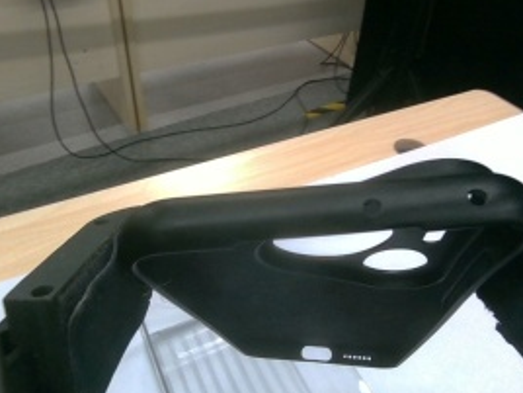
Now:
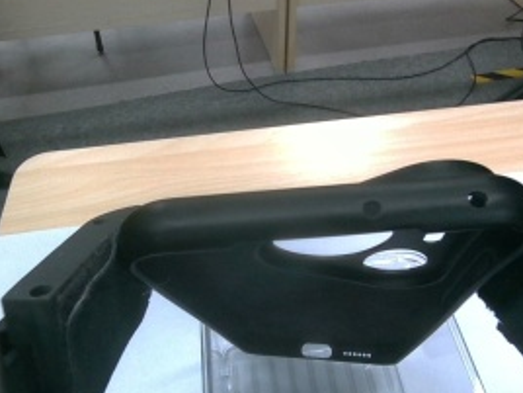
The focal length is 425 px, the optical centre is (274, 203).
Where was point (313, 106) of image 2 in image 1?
[172, 159]
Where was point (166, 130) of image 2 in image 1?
[25, 206]
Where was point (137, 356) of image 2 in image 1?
hidden
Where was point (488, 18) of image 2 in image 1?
[306, 64]
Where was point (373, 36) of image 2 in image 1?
[214, 89]
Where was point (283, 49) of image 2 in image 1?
[134, 112]
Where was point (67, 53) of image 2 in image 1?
out of view
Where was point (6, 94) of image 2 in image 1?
out of view
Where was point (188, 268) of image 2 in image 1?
on the gripper
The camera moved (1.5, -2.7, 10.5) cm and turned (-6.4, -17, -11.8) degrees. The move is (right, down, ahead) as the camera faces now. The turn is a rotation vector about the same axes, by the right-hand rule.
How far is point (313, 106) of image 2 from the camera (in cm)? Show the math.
Match in image 1: (172, 159)
Lens distortion: small
With the camera's turn undone = (172, 159) rotated by (6.4, 17, 11.8) degrees = (315, 105)
Parallax in x = 315 - 313 = 2 px, too small to triangulate
Depth ≈ 151.1 cm
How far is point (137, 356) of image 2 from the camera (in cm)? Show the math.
Match in image 1: hidden, so can't triangulate
Depth ≈ 23.4 cm
